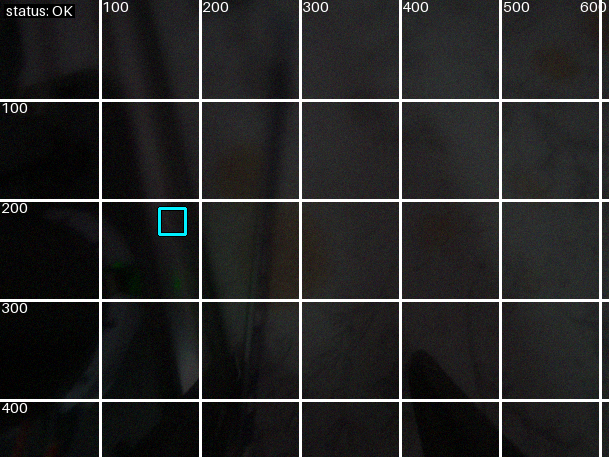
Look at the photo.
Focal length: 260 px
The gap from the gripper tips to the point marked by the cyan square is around 3.4 in.
